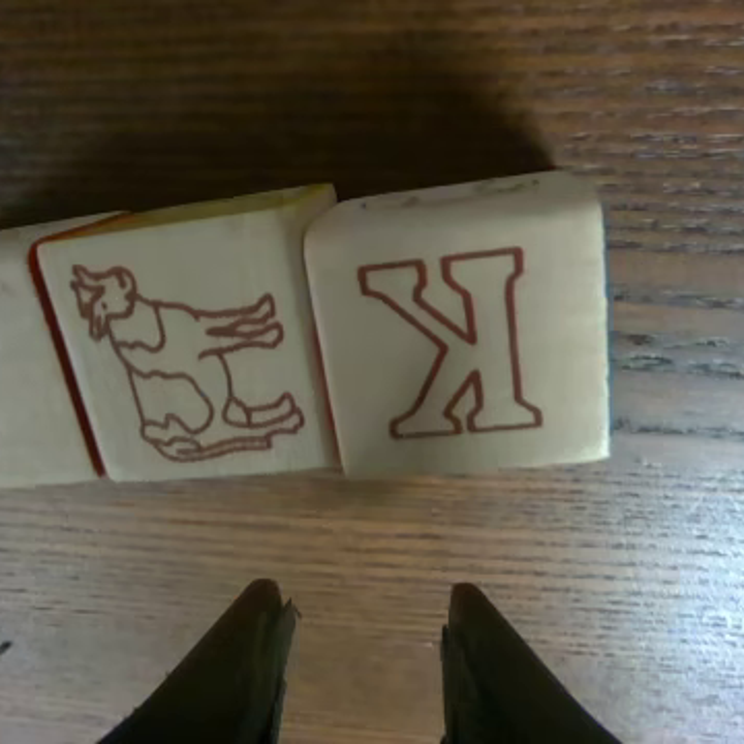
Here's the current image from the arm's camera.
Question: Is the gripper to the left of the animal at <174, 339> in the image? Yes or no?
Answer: no

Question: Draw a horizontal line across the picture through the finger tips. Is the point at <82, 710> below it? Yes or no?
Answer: yes

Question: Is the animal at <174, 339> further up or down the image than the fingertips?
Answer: up

